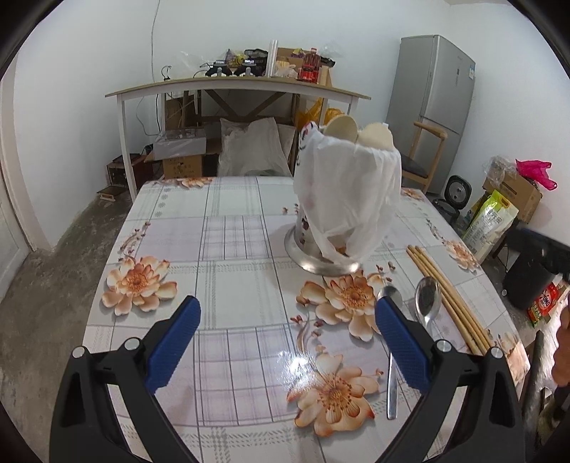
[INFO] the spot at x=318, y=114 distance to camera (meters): 1.578
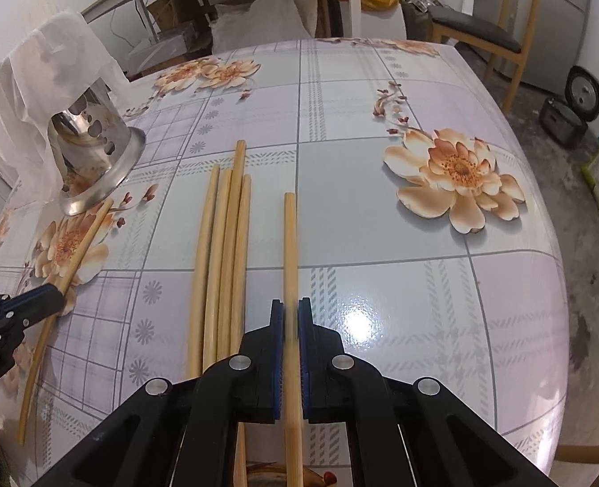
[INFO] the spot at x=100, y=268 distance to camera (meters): 0.158
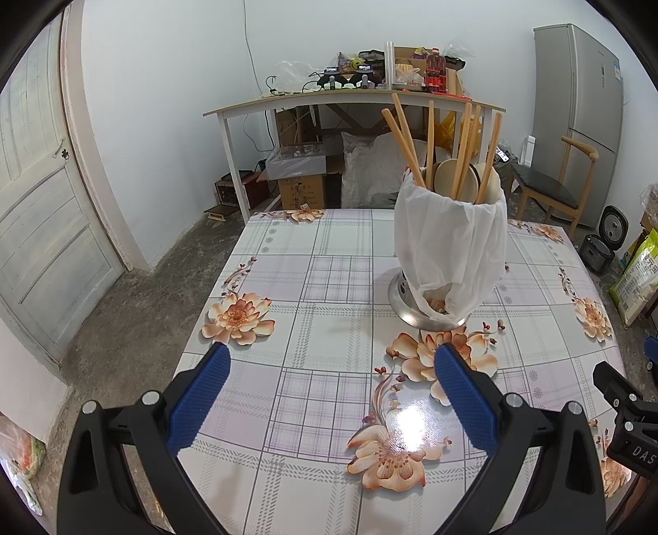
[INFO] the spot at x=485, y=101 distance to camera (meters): 1.398
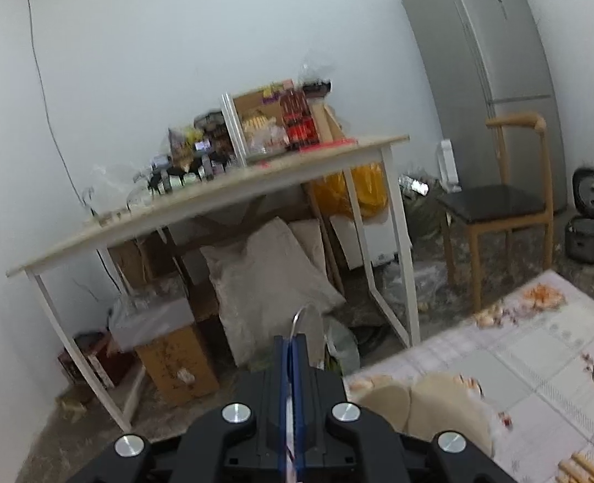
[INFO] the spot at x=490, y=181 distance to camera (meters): 1.719
